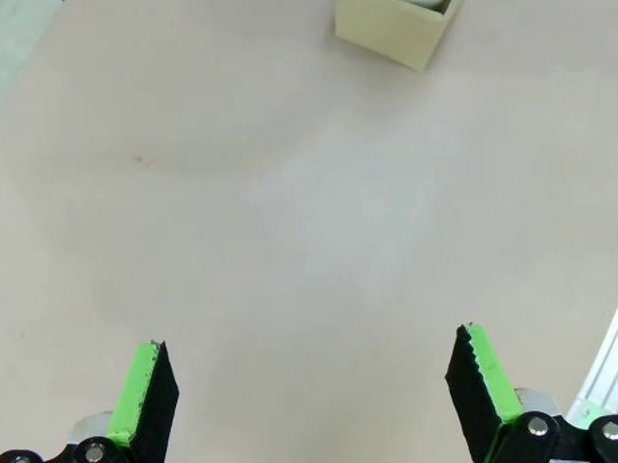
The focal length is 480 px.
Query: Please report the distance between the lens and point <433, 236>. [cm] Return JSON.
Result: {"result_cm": 37.8}
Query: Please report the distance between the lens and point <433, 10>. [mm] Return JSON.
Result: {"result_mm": 321}
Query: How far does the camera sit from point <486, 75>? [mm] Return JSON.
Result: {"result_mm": 390}
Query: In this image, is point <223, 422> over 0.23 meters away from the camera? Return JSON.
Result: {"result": true}
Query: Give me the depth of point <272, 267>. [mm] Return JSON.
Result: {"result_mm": 380}
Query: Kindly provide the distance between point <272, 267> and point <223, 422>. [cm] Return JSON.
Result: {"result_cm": 13.4}
